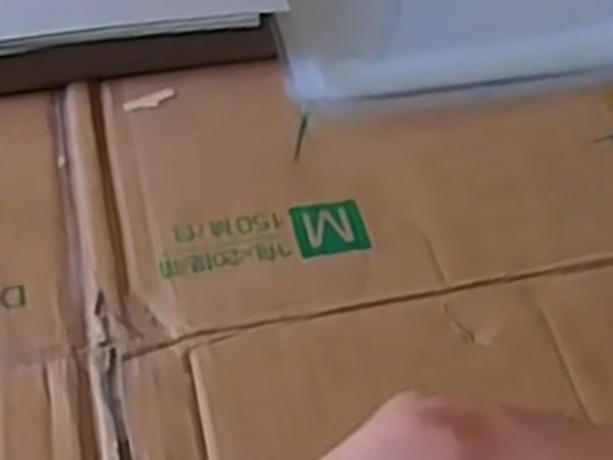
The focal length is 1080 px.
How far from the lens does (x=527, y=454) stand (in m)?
0.215

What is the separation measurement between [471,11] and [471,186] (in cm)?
13.8

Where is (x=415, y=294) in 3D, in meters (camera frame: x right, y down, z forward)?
(0.050, 0.029, 0.490)

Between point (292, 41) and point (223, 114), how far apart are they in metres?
0.065

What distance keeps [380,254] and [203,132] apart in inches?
4.81

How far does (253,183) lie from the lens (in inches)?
21.17

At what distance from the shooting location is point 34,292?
491 millimetres

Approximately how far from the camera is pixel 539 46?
610mm

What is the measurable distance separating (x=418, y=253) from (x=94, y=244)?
5.96 inches

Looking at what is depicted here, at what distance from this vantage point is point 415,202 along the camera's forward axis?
0.531m

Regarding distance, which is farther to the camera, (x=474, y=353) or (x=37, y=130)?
(x=37, y=130)

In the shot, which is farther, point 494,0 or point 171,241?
point 494,0

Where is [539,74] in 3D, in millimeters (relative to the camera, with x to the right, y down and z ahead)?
(132, -88, 600)

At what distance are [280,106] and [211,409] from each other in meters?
0.191

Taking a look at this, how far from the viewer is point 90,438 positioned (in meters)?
0.441

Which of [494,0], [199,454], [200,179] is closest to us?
[199,454]

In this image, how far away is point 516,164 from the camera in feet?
1.821

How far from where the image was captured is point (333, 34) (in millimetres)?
611

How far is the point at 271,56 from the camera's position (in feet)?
1.967

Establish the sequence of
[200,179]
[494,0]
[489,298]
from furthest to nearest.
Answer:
[494,0], [200,179], [489,298]

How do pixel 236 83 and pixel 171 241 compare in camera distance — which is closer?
pixel 171 241

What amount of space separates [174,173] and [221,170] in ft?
0.076

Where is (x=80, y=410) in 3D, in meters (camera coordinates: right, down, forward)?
(-0.092, 0.074, 0.450)
